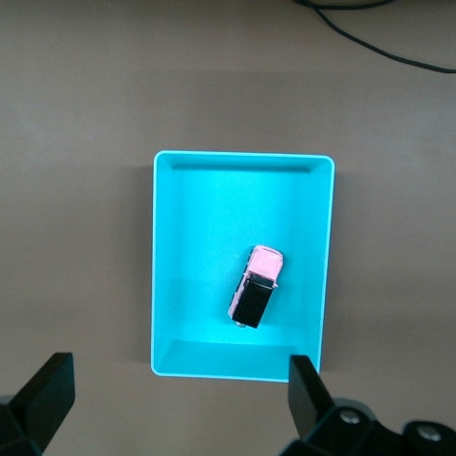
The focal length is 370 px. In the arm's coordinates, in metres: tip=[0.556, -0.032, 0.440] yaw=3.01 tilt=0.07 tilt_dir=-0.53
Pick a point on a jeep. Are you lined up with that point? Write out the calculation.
Jeep: at (256, 288)
Going straight down, the gripper lands at: (216, 241)
Offset right in the image ≈ 0.062 m
Offset up in the image ≈ -0.067 m
Image right, in the arm's axes = (cos(yaw), sin(yaw)) = (cos(3.01), sin(3.01)) = (-0.991, 0.131)
Image up, in the arm's axes = (-sin(yaw), cos(yaw)) = (-0.131, -0.991)
Move = offset right × image right + offset up × image up = 0.062 × (-0.991, 0.131) + (-0.067) × (-0.131, -0.991) = (-0.053, 0.075) m
Goal = tip + move = (0.556, -0.032) + (-0.053, 0.075) = (0.503, 0.043) m
Length of the move = √((-0.053)² + 0.075²) = 0.092 m
Lined up (within 0.02 m)? 0.092 ≥ 0.02, so no
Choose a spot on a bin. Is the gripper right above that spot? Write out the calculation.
Bin: at (158, 267)
Going straight down, the gripper lands at: (216, 241)
Offset right in the image ≈ -0.082 m
Offset up in the image ≈ -0.027 m
Image right, in the arm's axes = (cos(yaw), sin(yaw)) = (cos(3.01), sin(3.01)) = (-0.991, 0.131)
Image up, in the arm's axes = (-sin(yaw), cos(yaw)) = (-0.131, -0.991)
Move = offset right × image right + offset up × image up = -0.082 × (-0.991, 0.131) + (-0.027) × (-0.131, -0.991) = (0.085, 0.016) m
Goal = tip + move = (0.556, -0.032) + (0.085, 0.016) = (0.641, -0.016) m
Length of the move = √(0.085² + 0.016²) = 0.086 m
Lined up (within 0.02 m)? 0.086 ≥ 0.02, so no
